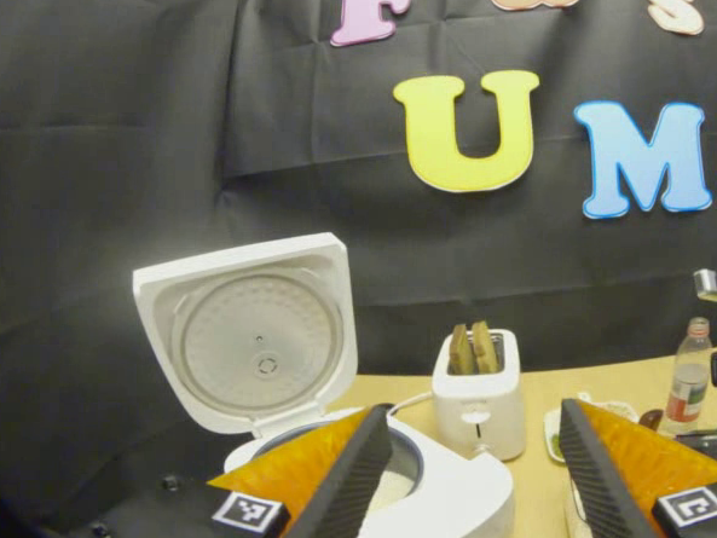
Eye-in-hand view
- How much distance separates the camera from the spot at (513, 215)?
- 85.5 centimeters.
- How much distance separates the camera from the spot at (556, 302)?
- 86.8 centimeters.
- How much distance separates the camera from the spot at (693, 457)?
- 6.9 centimeters.
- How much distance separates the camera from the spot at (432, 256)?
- 94.8 centimeters.
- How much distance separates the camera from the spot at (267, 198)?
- 107.0 centimeters.
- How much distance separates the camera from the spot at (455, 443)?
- 57.8 centimeters.
